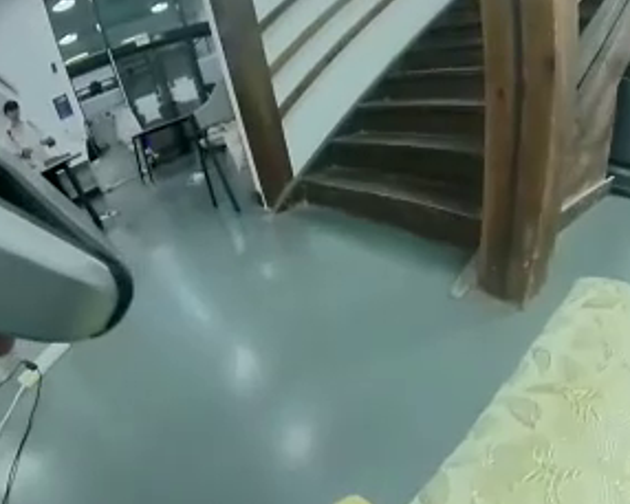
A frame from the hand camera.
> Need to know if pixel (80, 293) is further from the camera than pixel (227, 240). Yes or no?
No.
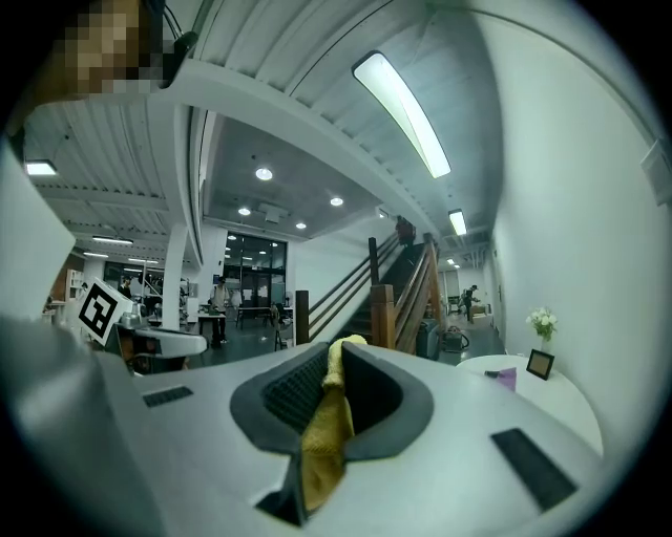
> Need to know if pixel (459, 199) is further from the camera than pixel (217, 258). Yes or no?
No.
